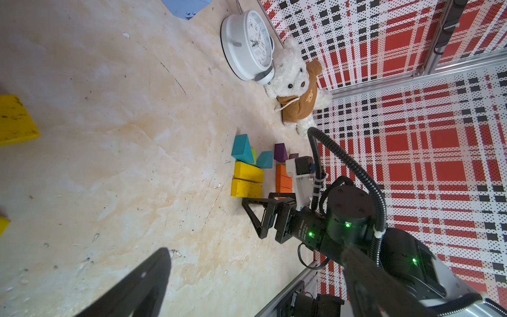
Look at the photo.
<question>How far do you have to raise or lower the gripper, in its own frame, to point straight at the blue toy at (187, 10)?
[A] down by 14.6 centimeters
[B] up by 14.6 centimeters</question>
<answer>[B] up by 14.6 centimeters</answer>
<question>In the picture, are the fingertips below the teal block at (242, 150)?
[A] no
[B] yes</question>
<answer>[B] yes</answer>
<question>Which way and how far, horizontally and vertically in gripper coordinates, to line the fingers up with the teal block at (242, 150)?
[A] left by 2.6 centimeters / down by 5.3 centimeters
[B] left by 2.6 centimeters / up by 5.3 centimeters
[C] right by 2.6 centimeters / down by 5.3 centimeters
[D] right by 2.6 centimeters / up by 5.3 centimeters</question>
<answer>[A] left by 2.6 centimeters / down by 5.3 centimeters</answer>
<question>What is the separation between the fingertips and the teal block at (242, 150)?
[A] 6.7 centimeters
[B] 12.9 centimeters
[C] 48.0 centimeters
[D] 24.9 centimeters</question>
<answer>[D] 24.9 centimeters</answer>
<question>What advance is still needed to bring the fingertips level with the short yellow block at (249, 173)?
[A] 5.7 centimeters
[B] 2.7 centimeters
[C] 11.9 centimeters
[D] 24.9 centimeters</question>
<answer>[D] 24.9 centimeters</answer>
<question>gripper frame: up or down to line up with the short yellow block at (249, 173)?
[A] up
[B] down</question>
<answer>[B] down</answer>
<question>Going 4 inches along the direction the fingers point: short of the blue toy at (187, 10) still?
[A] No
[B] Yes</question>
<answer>[B] Yes</answer>
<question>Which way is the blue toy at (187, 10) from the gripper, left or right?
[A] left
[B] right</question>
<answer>[A] left</answer>
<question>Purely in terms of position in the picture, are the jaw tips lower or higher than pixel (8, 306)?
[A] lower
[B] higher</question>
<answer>[B] higher</answer>
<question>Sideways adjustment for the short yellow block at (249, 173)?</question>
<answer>Left by 1.3 centimeters</answer>
